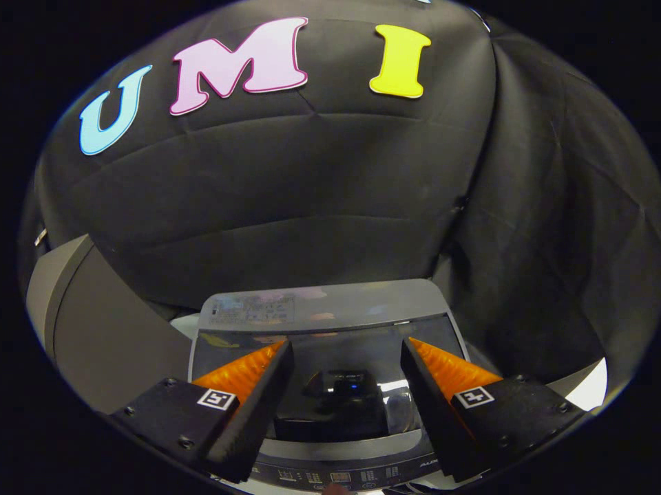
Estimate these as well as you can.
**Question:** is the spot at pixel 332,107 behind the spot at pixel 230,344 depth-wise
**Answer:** Yes

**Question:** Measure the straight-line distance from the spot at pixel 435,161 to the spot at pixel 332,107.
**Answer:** ~35.6 centimeters

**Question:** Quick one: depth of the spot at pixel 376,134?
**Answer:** ~52.0 centimeters

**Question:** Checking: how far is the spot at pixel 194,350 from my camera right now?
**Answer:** ~24.9 centimeters

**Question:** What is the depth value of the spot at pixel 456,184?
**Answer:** ~65.2 centimeters

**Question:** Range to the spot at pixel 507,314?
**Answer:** ~55.5 centimeters

